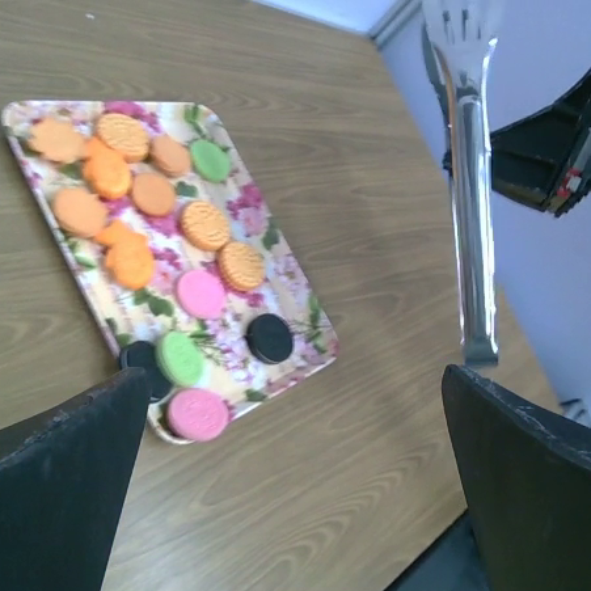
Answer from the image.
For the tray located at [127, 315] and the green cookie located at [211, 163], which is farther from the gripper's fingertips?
green cookie
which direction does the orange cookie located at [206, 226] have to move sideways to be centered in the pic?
right
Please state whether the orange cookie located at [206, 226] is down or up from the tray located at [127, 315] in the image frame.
up
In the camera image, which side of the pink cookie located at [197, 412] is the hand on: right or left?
right
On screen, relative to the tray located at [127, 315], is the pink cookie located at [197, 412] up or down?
down
